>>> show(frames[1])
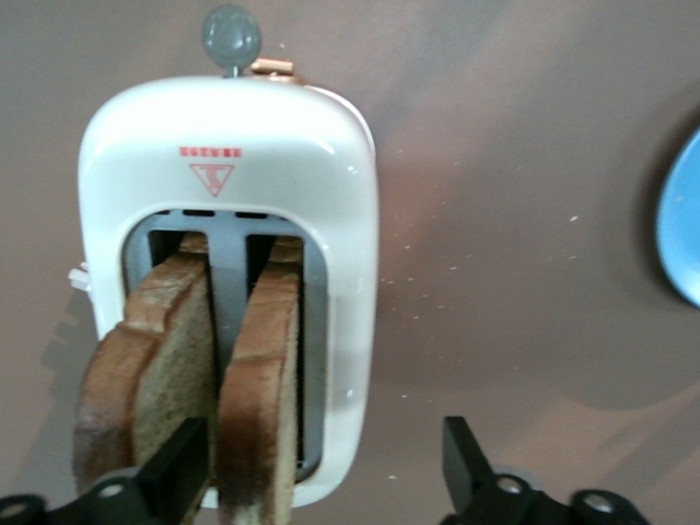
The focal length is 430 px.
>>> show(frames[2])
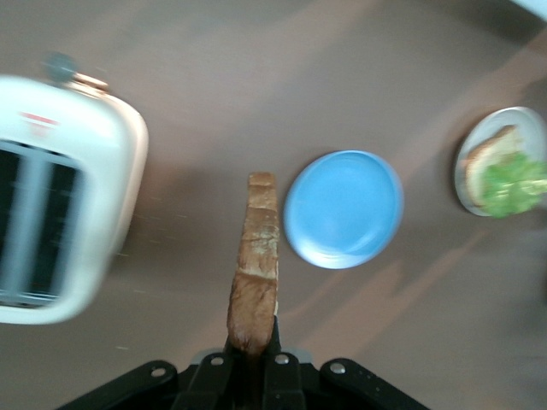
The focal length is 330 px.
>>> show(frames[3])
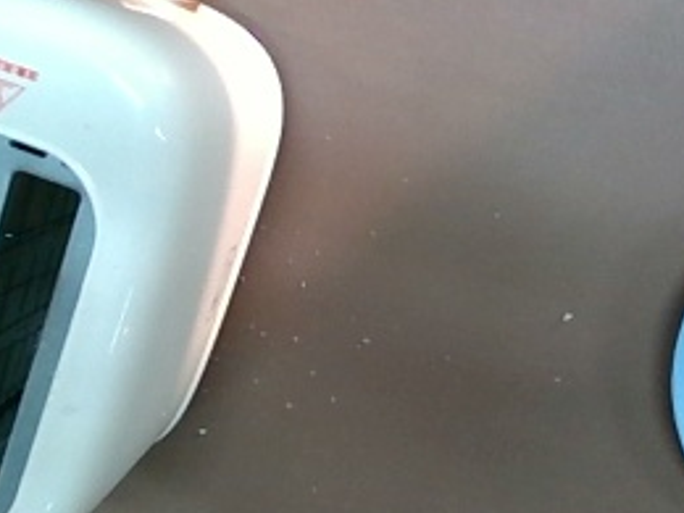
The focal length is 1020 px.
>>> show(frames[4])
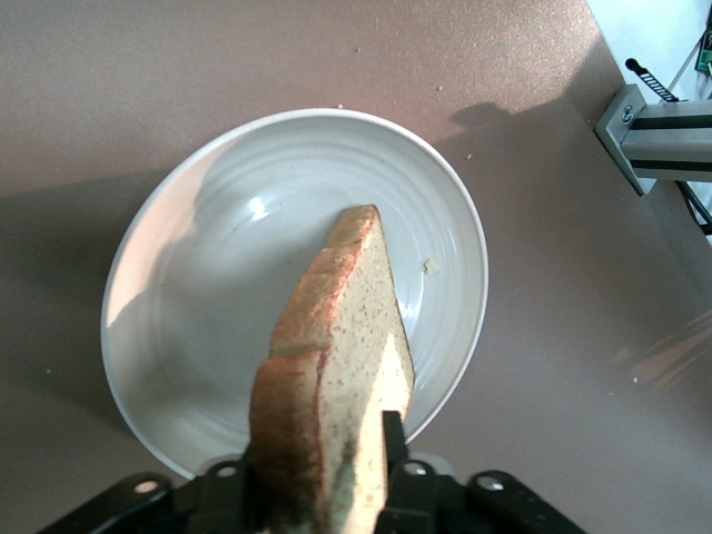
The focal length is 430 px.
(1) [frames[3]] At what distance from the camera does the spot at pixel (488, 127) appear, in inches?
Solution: 19.7
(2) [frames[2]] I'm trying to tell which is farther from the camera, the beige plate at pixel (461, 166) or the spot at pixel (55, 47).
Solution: beige plate at pixel (461, 166)
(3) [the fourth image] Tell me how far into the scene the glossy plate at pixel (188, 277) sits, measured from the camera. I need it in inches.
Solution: 7.6
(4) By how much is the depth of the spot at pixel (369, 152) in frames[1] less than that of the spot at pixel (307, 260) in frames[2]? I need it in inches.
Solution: 14.3
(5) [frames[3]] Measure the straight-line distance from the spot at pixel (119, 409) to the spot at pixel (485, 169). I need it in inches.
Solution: 8.4
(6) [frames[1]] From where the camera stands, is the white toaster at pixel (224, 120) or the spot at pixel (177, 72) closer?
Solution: white toaster at pixel (224, 120)
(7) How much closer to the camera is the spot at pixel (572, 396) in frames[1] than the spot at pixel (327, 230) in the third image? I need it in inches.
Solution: 4.7
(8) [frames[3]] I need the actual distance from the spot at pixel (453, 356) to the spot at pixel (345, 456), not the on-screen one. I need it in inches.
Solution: 3.1
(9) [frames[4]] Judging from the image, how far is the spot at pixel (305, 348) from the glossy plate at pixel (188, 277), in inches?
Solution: 4.0
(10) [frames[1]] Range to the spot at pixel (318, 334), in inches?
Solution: 7.8
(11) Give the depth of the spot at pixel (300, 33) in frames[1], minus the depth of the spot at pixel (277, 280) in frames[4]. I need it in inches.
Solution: 3.0
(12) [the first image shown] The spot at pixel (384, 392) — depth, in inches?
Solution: 15.8
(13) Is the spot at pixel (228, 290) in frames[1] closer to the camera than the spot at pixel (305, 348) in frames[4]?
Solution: no
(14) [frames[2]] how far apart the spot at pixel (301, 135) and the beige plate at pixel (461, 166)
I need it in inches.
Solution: 11.7
